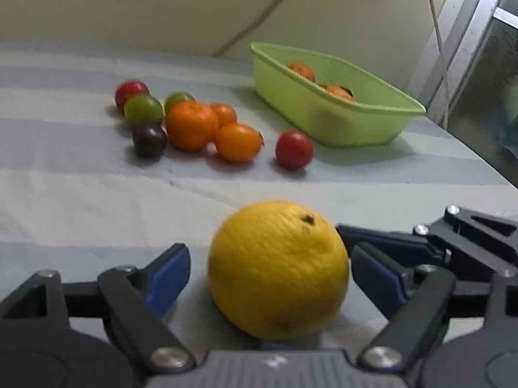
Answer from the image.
Q: Scanned at equal distance, which of the red cherry tomato at x=292, y=146 or the large yellow citrus fruit at x=276, y=258 would fill more pixels of a time-of-flight sensor's image?
A. the large yellow citrus fruit
B. the red cherry tomato
A: A
Q: Scrolling through this picture from its upper end, which of the large yellow citrus fruit at x=276, y=258 or the red cherry tomato at x=292, y=146 do you come across first?
A. the red cherry tomato
B. the large yellow citrus fruit
A: A
Q: Would a rightward swipe starting at the red cherry tomato at x=292, y=146, as seen by the camera, head toward the dark round fruit at x=150, y=140?
A. no
B. yes
A: A
Q: Would you be wrong to say the light green tray at x=381, y=111 is in neither the centre nor the left of the picture?
A. yes
B. no
A: B
Q: To crop the dark round fruit at x=150, y=140 out of this picture while leaving the large yellow citrus fruit at x=276, y=258 in, which edge, left or right, should the crop come from?
A. right
B. left
A: B
Q: Would cropping away the left half of this picture keep the part of the light green tray at x=381, y=111 in view?
A. no
B. yes
A: B
